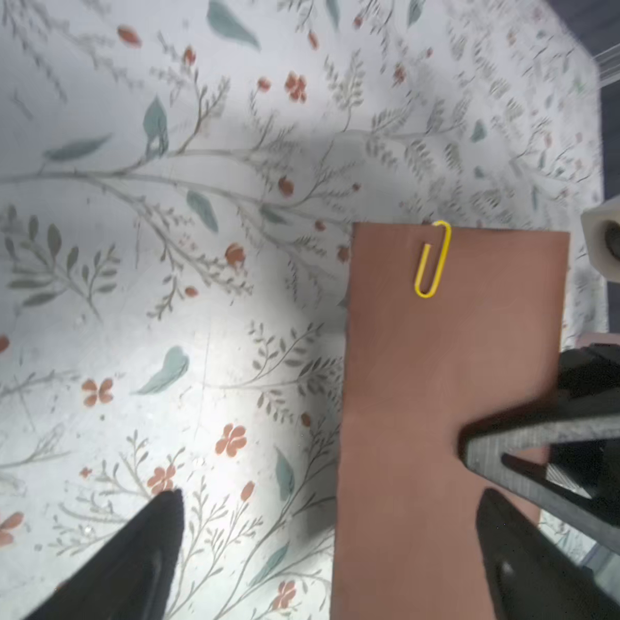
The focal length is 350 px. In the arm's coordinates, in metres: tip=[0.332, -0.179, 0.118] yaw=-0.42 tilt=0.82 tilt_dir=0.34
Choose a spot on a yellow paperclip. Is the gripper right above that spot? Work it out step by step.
Yellow paperclip: pixel (442, 257)
Spot straight below the gripper: (200, 425)
Gap right in the image ≈ 0.064 m
Gap up in the image ≈ 0.073 m
Image right, in the arm's axes = (cos(yaw), sin(yaw)) = (cos(-0.42), sin(-0.42)) = (0.913, -0.408)
Image up, in the arm's axes = (-sin(yaw), cos(yaw)) = (0.408, 0.913)
Move = gap right × image right + gap up × image up = 0.064 × (0.913, -0.408) + 0.073 × (0.408, 0.913) = (0.088, 0.041) m
New position = tip + move = (0.332, -0.179) + (0.088, 0.041) = (0.420, -0.138) m
Length of the move = √(0.088² + 0.041²) = 0.097 m
Lined up (within 0.02 m)? 0.097 ≥ 0.02, so no
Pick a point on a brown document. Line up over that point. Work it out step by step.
Brown document: pixel (452, 358)
Spot straight below the gripper: (200, 425)
Gap right in the image ≈ 0.074 m
Gap up in the image ≈ 0.034 m
Image right, in the arm's axes = (cos(yaw), sin(yaw)) = (cos(-0.42), sin(-0.42)) = (0.913, -0.408)
Image up, in the arm's axes = (-sin(yaw), cos(yaw)) = (0.408, 0.913)
Move = gap right × image right + gap up × image up = 0.074 × (0.913, -0.408) + 0.034 × (0.408, 0.913) = (0.081, 0.001) m
New position = tip + move = (0.332, -0.179) + (0.081, 0.001) = (0.413, -0.178) m
Length of the move = √(0.081² + 0.001²) = 0.081 m
Lined up before moving (within 0.02 m)? 0.081 ≥ 0.02, so no
